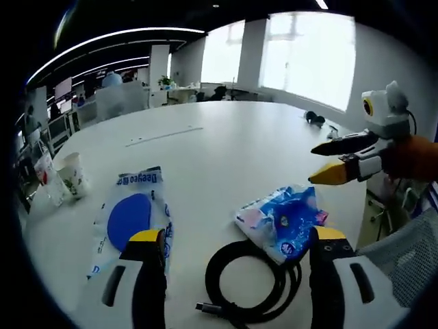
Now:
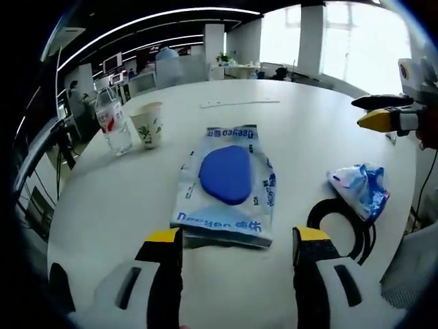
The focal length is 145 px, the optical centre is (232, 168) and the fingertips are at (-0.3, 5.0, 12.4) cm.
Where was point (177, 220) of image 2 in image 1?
[92, 273]
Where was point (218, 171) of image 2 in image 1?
[122, 223]
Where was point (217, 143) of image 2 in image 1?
[124, 192]
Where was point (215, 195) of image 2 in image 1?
[119, 249]
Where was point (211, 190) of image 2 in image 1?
[116, 245]
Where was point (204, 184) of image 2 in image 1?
[110, 239]
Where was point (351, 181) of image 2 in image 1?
[257, 221]
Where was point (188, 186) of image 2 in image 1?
[100, 241]
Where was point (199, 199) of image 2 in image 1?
[108, 253]
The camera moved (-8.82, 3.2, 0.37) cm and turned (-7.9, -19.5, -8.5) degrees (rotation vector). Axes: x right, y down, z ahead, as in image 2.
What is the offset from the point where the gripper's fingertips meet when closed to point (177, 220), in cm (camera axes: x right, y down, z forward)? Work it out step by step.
Same point in image 1: (92, 273)
Lens distortion: too large to triangulate
Estimated depth ≈ 13.4 cm
Right of the camera ≈ -5.7 cm
Down from the camera ≈ 5.3 cm
From the fingertips = (right, down, depth) − fingertips = (-5.7, 5.3, 13.4) − (-0.3, 5.0, 12.4) = (-5.4, 0.3, 1.0) cm
Would the fingertips close on that exact spot? no
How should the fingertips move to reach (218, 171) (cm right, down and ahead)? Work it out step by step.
Same point in image 1: (122, 223)
Lens distortion: too large to triangulate
Estimated depth ≈ 20.3 cm
Right of the camera = (x − centre x) × depth / focal length = (218 − 232) × 20.3 / 145 = -2.0 cm
Down from the camera = (y − centre y) × depth / focal length = (171 − 168) × 20.3 / 145 = 0.4 cm
From the fingertips = (right, down, depth) − fingertips = (-2.0, 0.4, 20.3) − (-0.3, 5.0, 12.4) = (-1.7, -4.6, 7.9) cm
Would the fingertips close on that exact spot? no
